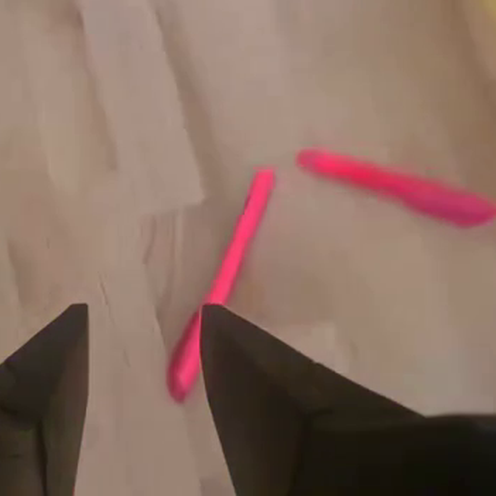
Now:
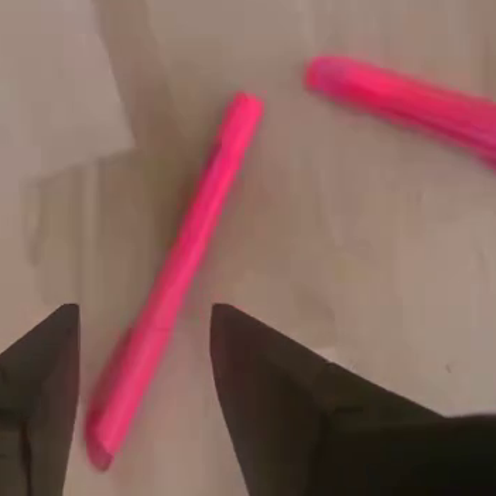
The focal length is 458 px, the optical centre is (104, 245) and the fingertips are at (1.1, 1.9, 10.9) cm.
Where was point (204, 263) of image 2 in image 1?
[241, 270]
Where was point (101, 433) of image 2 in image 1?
[177, 377]
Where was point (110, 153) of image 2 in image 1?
[192, 202]
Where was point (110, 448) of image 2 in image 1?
[184, 388]
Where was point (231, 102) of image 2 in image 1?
[257, 175]
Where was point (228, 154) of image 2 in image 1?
[254, 204]
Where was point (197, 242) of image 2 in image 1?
[236, 256]
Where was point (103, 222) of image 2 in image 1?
[186, 243]
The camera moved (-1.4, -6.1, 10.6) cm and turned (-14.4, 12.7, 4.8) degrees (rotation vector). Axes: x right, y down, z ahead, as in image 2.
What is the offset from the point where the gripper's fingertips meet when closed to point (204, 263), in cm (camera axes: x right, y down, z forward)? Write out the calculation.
Match in image 1: (241, 270)
Lens distortion: small
Corrected for the turn = (241, 270) rotated by (14.4, -12.7, -4.8) degrees = (134, 147)
Disparity in y = 147 - 263 = -116 px
Pixels from centre = 147 - 245 = -98 px
Depth = (focal length · move down - pixels from centre · move ahead) / disparity = (458 · (-6.1) - (-98) · 10.6) / (-116) = (-2793.8 - (-1038.8)) / (-116) = -1755 / (-116) = 15.1 cm
Right of the camera = (x - centre x) · depth / focal length = (204 - 104) · 15.1 / 458 = 3.3 cm
Down from the camera = (y - centre y) · depth / focal length = (263 - 245) · 15.1 / 458 = 0.6 cm
Offset = (right, down, depth) - fingertips = (3.3, 0.6, 15.1) - (1.1, 1.9, 10.9) = (2.2, -1.3, 4.2) cm
Between the fingers? no
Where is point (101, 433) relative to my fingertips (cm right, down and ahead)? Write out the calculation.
Match in image 1: (177, 377)
Lens distortion: small
Corrected for the turn = (177, 377) rotated by (14.4, -12.7, -4.8) degrees = (79, 255)
Disparity in y = 255 - 433 = -178 px
Pixels from centre = 255 - 245 = 10 px
Depth = (focal length · move down - pixels from centre · move ahead) / disparity = (458 · (-6.1) - 10 · 10.6) / (-178) = (-2793.8 - 106) / (-178) = -2899.8 / (-178) = 16.3 cm
Right of the camera = (x - centre x) · depth / focal length = (101 - 104) · 16.3 / 458 = -0.1 cm
Down from the camera = (y - centre y) · depth / focal length = (433 - 245) · 16.3 / 458 = 6.7 cm
Offset = (right, down, depth) - fingertips = (-0.1, 6.7, 16.3) - (1.1, 1.9, 10.9) = (-1.2, 4.8, 5.4) cm
Between the fingers? no
